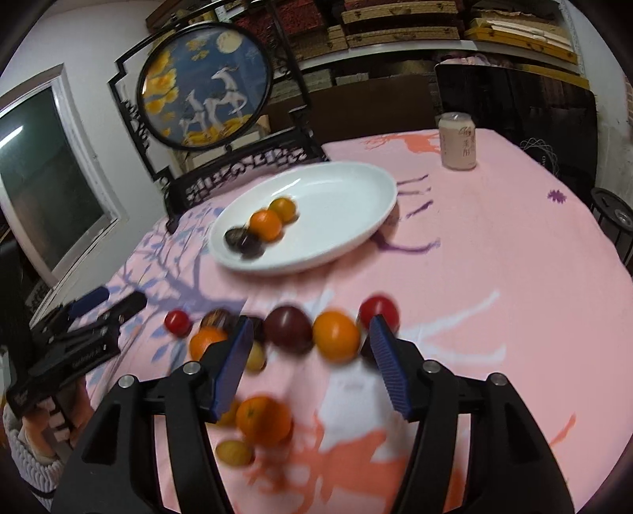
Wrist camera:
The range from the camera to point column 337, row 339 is 0.16 meters.
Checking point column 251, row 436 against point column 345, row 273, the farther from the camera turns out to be point column 345, row 273.
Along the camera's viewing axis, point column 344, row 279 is 0.23 meters out.
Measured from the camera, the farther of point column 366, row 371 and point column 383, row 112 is point column 383, row 112.
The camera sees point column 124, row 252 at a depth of 1.06 meters.
